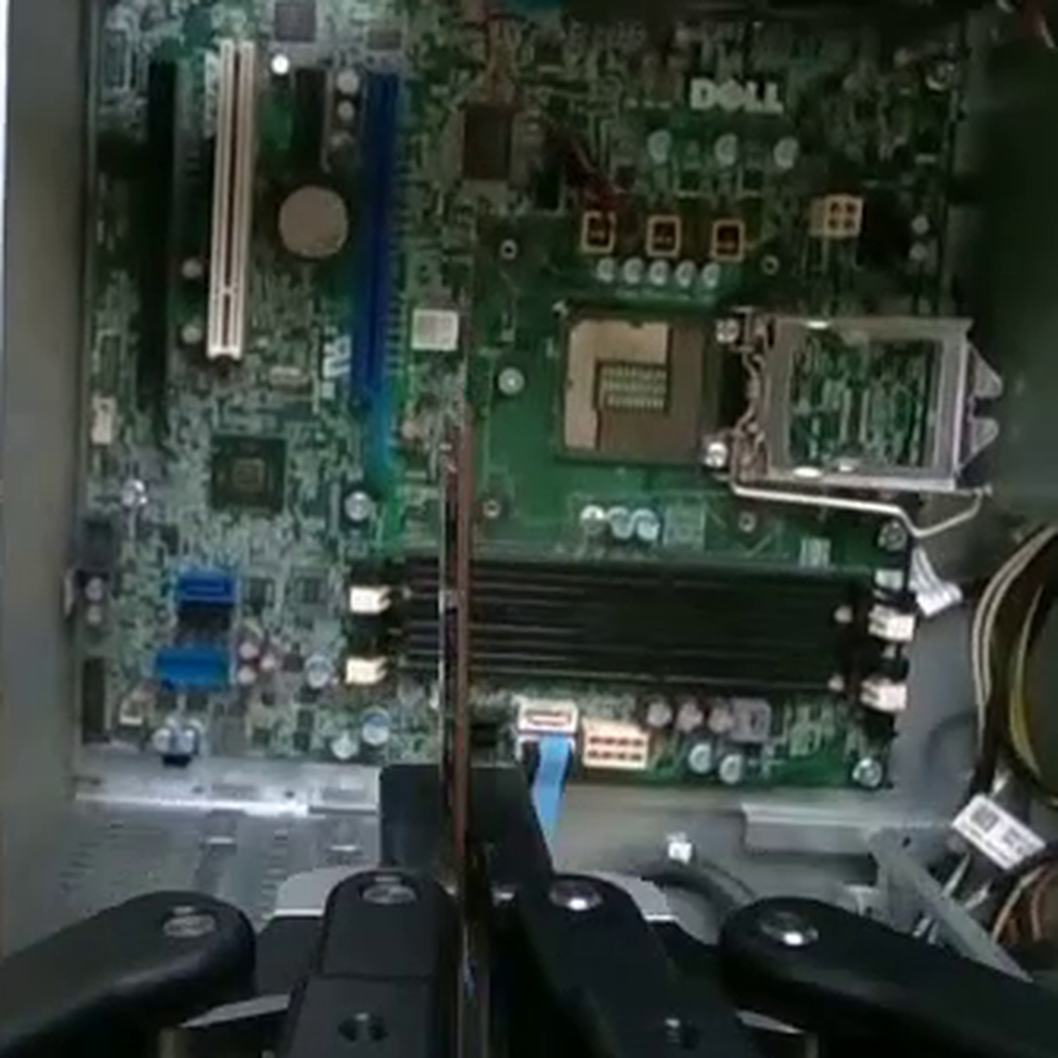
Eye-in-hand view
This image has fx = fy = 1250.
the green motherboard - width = 24.3 centimeters
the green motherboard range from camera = 35.4 centimeters
